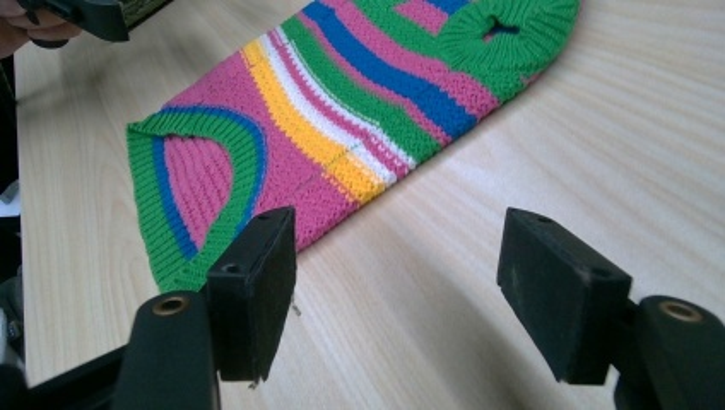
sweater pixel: (342,110)
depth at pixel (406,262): 6 inches
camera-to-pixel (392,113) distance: 7 inches
